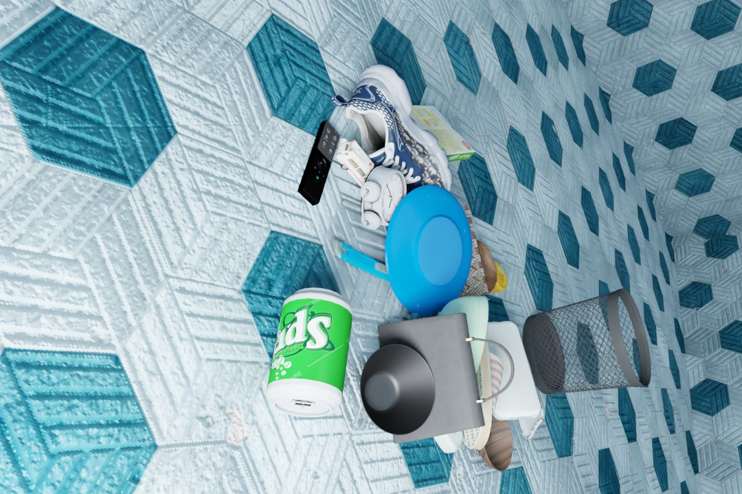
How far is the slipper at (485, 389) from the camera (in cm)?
109.3
